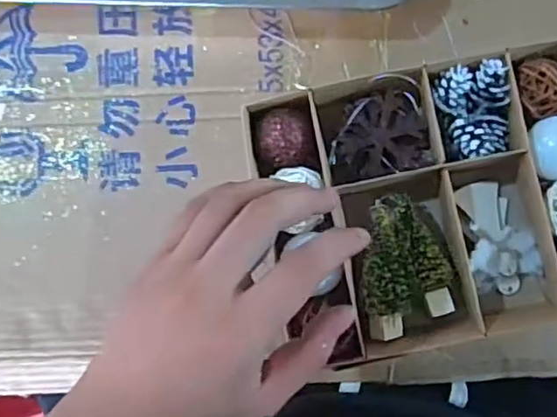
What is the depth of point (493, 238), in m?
0.384
